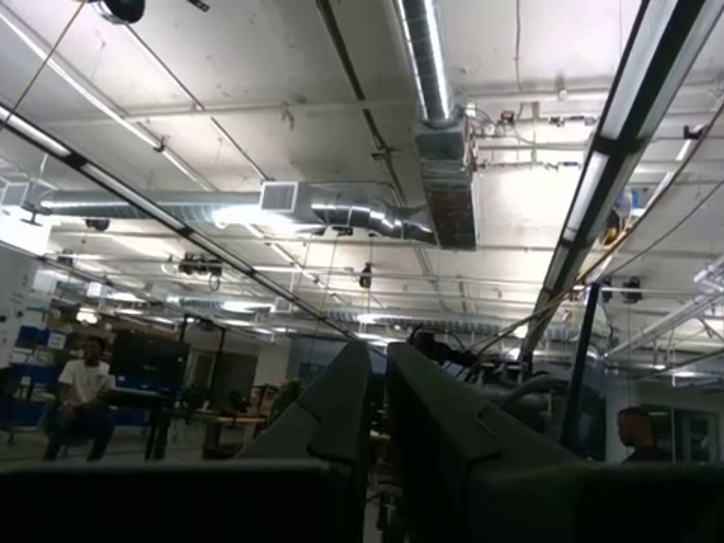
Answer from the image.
Query: What depth would a depth sensor at the camera report for point (26,79) (metres)?
Result: Approximately 2.94 metres
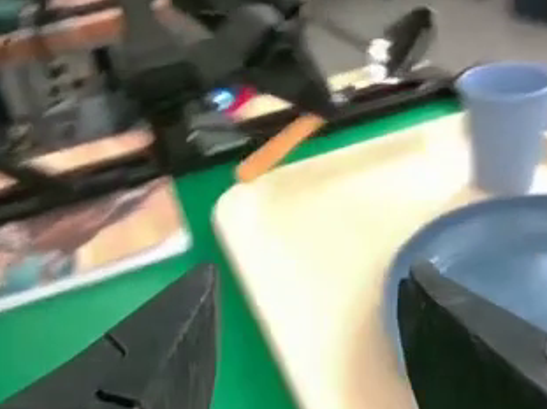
Query: What depth would a depth sensor at the camera report for point (516,325) (metres)?
Result: Approximately 0.08 metres
